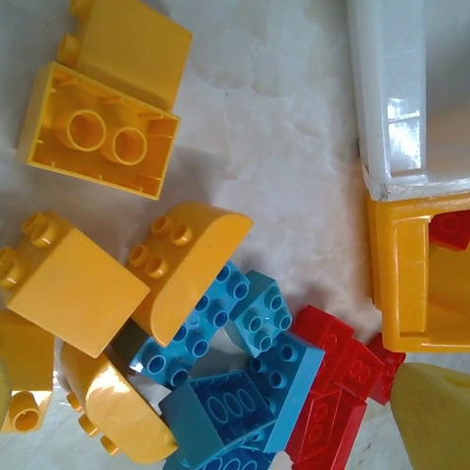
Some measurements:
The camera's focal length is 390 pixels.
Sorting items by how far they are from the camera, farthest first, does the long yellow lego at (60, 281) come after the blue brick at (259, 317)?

yes

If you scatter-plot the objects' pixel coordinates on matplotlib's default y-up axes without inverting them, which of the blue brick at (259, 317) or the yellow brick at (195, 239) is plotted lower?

the yellow brick

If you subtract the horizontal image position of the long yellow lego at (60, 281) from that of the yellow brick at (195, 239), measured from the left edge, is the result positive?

yes

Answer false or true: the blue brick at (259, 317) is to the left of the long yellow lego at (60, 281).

false

